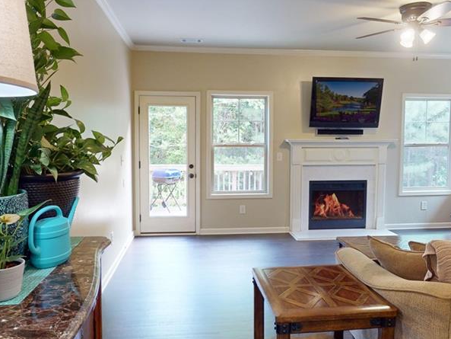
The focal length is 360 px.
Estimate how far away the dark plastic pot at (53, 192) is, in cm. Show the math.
Opposite edges: (19, 186), (79, 186)
True size ≈ 23.5 cm
Size in the image = 79 - 19 = 60 px
Distance = focal length × true size / size in the image = 360 × 23.5 / 60 = 141.0 cm
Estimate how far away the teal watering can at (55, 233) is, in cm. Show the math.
Opposite edges: (54, 204), (46, 268)
True size ≈ 22.7 cm
Size in the image = √((54 - 46)² + (268 - 204)²) = 64 px
Distance = focal length × true size / size in the image = 360 × 22.7 / 64 = 127.7 cm
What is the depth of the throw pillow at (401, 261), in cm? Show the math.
Opposite edges: (368, 238), (424, 279)
True size ≈ 33.5 cm
Size in the image = √((424 - 368)² + (279 - 238)²) = 69 px
Distance = focal length × true size / size in the image = 360 × 33.5 / 69 = 174.8 cm
